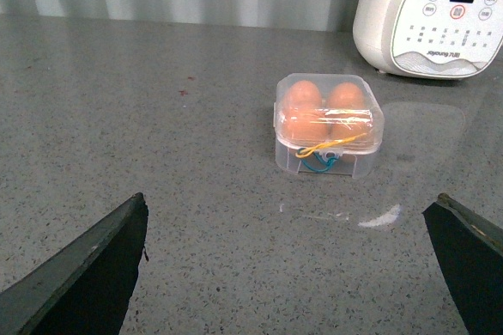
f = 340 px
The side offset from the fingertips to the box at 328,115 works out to six centimetres to the right.
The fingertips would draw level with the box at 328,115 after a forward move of nineteen centimetres.
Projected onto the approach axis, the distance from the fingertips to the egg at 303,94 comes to twenty-four centimetres.
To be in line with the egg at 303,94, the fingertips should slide four centimetres to the right.
